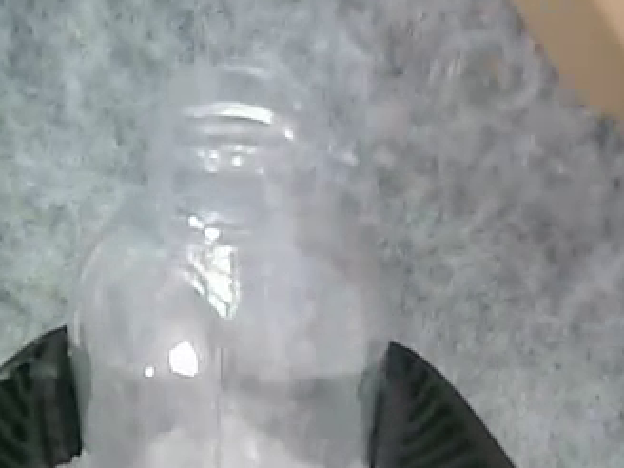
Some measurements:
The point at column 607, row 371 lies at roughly 24.6 cm from the camera.
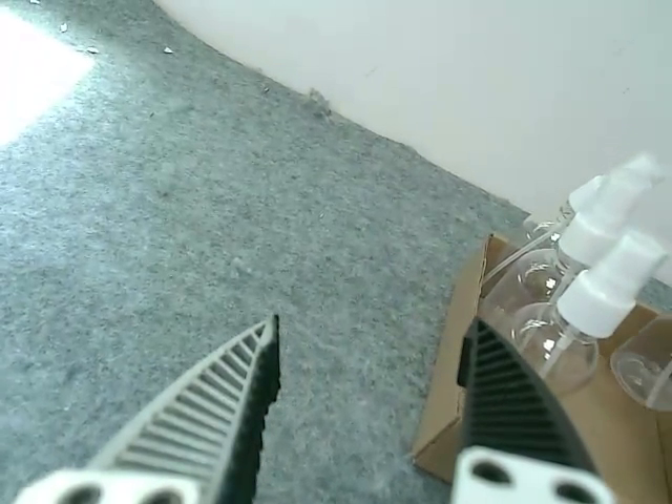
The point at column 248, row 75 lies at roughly 51.0 cm from the camera.
